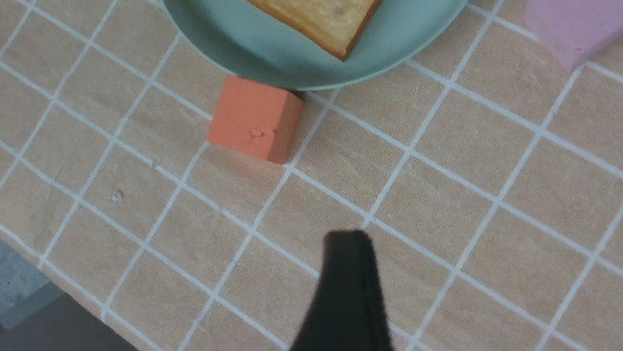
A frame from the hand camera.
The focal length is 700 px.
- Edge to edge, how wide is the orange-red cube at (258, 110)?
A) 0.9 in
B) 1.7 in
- B
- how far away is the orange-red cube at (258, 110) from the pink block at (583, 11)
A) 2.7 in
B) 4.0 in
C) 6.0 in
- C
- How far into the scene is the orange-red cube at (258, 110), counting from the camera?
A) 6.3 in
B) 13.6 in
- B
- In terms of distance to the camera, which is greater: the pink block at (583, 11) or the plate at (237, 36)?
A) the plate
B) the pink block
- A
